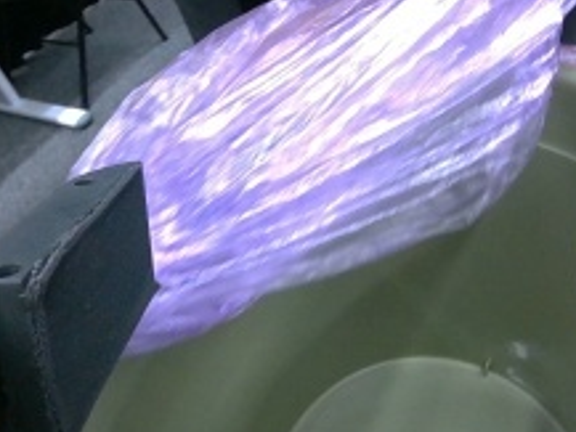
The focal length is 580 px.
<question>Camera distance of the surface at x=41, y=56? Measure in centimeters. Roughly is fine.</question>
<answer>Maybe 221 centimeters.</answer>
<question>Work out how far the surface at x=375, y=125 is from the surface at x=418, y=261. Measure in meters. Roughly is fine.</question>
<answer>The distance is about 0.09 meters.</answer>
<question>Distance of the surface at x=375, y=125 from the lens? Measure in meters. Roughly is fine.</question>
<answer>About 0.17 meters.</answer>
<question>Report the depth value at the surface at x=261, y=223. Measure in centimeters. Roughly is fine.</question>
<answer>Somewhere near 17 centimeters.</answer>
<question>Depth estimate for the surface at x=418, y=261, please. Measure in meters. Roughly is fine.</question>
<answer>Roughly 0.24 meters.</answer>
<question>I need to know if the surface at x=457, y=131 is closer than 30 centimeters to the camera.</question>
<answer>yes</answer>
